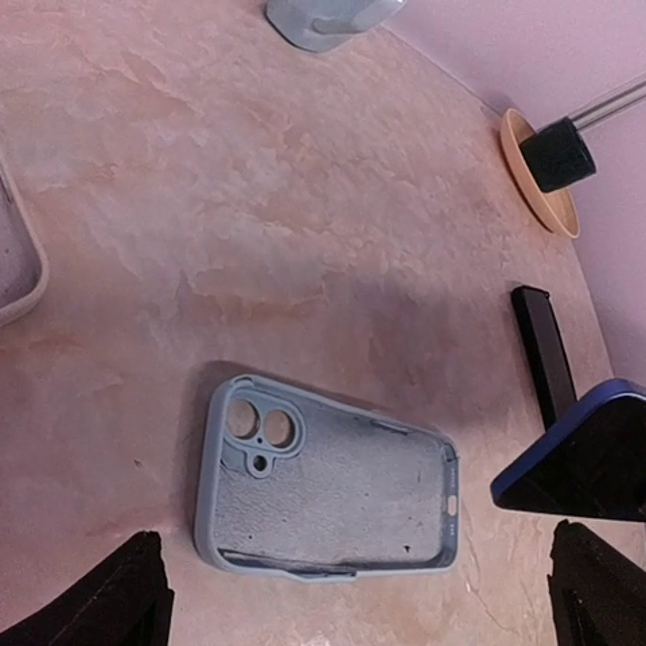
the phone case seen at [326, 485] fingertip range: 11.0 cm
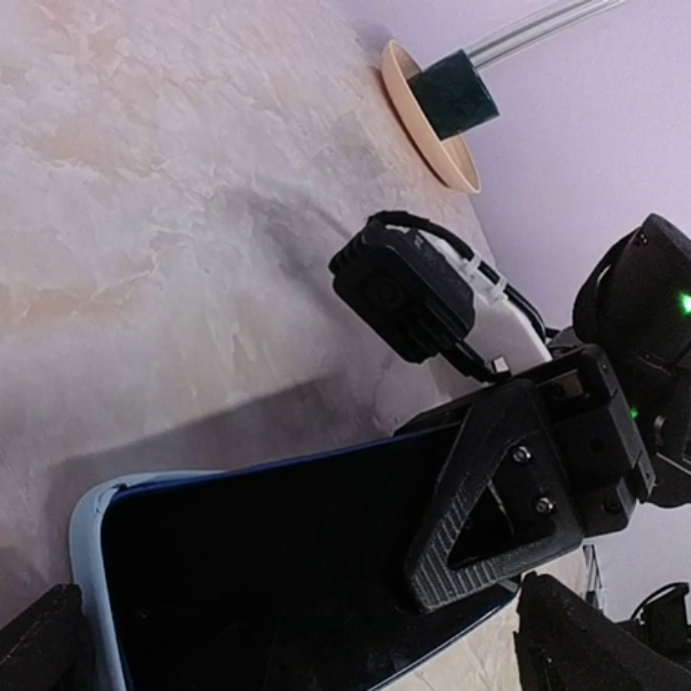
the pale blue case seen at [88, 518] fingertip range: 5.0 cm
